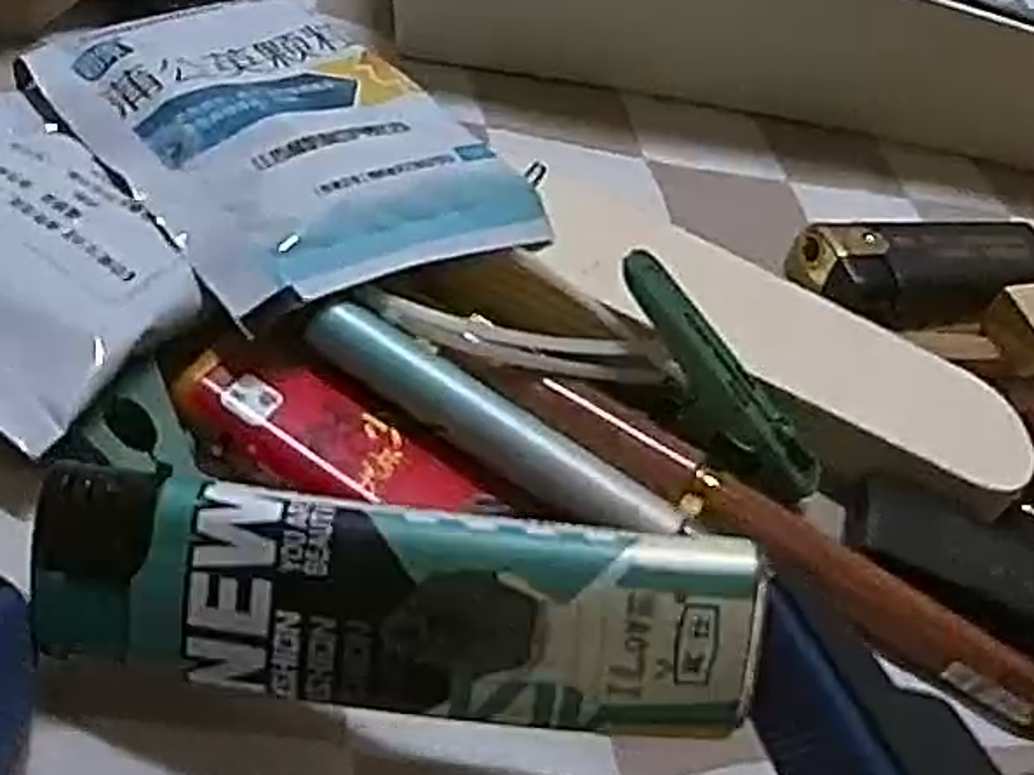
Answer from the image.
Of the statements the green clip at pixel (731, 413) is nearer or the teal printed tube is nearer, regarding closeness to the lens, which one holds?
the teal printed tube is nearer
If I put my fingers on the right side of the green clip, from the camera's view, are they between the green clip and the teal printed tube?
no
To drag the green clip away from the teal printed tube, should I pull it leftward in the picture?
no
Stretching a string straight from the camera to each, which of the green clip or the teal printed tube needs more string?
the green clip
